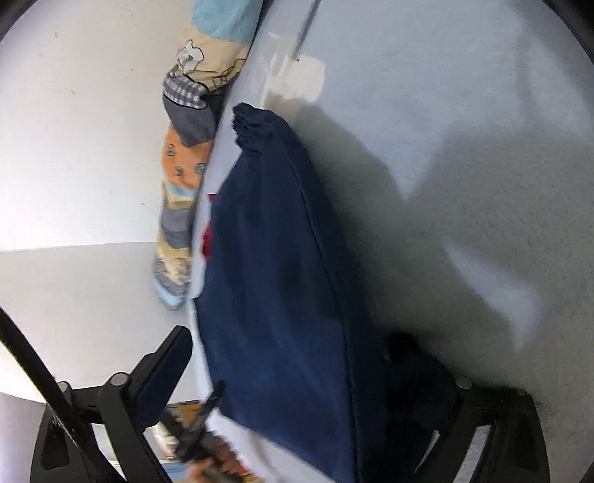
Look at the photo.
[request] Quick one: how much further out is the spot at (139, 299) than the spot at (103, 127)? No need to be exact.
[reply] Looks like 43 cm.
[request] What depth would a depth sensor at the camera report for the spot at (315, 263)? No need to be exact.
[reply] That's 12 cm.
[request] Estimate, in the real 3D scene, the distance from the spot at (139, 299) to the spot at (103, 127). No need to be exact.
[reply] It comes to 98 cm.
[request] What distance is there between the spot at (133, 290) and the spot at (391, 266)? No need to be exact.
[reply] Best guess: 153 cm.
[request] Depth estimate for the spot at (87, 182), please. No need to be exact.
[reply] The depth is 91 cm.
